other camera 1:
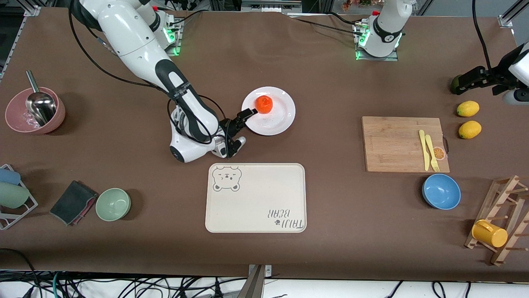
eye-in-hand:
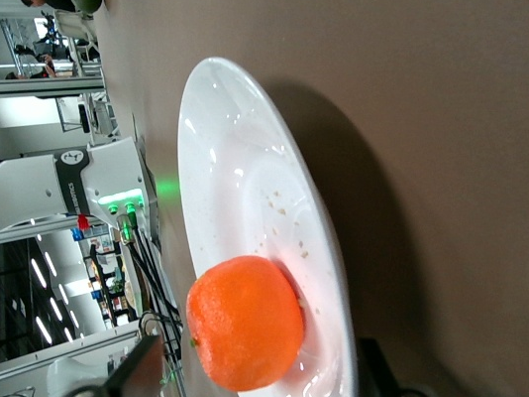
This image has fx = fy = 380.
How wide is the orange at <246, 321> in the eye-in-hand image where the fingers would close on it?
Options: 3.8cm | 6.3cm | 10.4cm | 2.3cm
6.3cm
